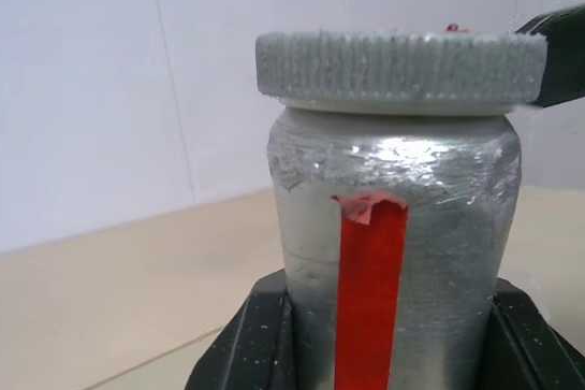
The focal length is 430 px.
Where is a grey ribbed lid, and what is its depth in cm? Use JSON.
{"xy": [354, 67], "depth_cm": 5.7}
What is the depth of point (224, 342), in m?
0.068
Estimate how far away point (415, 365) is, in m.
0.070
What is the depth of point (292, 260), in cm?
7.2
